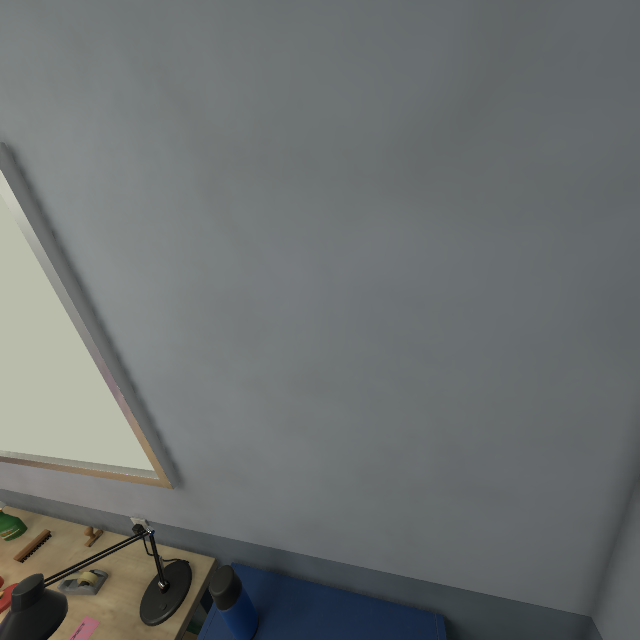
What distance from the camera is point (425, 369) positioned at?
456 mm

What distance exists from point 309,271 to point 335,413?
1.061 ft

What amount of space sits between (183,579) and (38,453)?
2.631 feet

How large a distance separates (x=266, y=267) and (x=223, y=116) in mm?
242

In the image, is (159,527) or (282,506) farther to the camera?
(159,527)

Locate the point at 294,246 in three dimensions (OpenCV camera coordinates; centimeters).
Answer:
(-4.6, -13.1, 43.2)

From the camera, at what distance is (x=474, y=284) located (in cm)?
38.3

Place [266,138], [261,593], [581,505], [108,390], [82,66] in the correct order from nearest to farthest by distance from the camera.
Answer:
[266,138]
[82,66]
[581,505]
[108,390]
[261,593]

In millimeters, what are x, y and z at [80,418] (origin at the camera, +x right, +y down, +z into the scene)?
(-823, 338, 831)

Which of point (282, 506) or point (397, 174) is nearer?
point (397, 174)

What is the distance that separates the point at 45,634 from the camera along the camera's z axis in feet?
1.937

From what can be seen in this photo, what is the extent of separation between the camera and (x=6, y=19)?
0.413 meters

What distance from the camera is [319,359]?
506mm

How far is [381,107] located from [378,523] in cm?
90.0

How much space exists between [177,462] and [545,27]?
3.891ft

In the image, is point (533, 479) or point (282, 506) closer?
point (533, 479)

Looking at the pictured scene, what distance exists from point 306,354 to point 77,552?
60.88 inches

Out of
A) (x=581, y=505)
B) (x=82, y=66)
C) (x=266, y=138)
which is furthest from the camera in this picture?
(x=581, y=505)

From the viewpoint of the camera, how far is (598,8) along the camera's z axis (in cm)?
25.7

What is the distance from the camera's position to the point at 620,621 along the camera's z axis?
0.496 meters

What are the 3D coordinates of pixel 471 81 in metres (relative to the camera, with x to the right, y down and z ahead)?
(0.188, -0.297, 0.301)

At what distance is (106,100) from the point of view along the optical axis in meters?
0.421

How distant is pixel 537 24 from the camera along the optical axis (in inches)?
10.69
